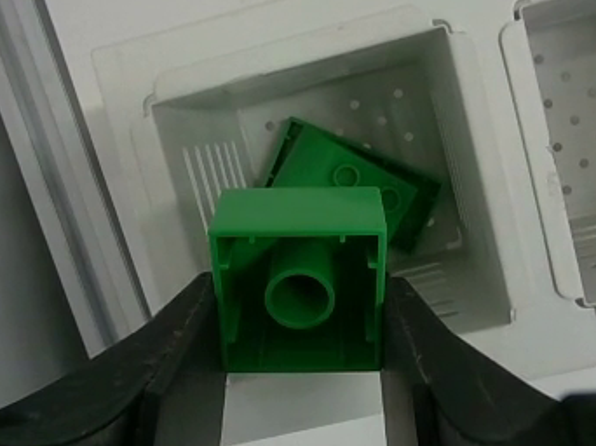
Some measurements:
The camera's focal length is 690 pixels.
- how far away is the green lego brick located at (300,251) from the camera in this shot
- 13.4 centimeters.
